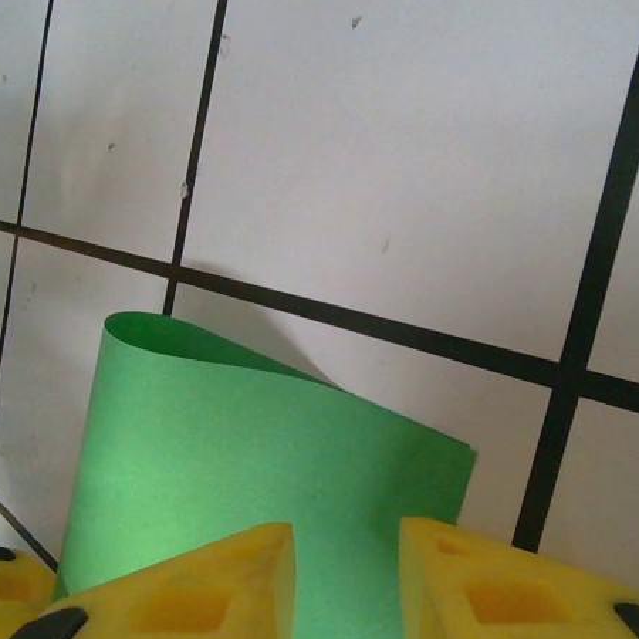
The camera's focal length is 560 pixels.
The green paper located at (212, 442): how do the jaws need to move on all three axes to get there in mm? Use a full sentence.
That's 26 mm to the left, 4 mm up and 24 mm forward.
